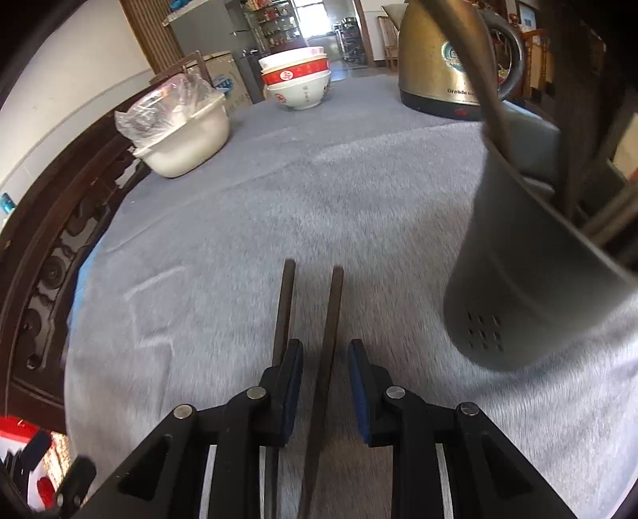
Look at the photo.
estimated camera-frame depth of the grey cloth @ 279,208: 8.1 inches.
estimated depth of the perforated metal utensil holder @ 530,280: 1.9 inches.
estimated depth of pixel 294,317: 5.8 inches.
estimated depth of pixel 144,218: 11.1 inches.
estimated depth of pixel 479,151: 7.8 inches.
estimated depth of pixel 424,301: 5.2 inches.
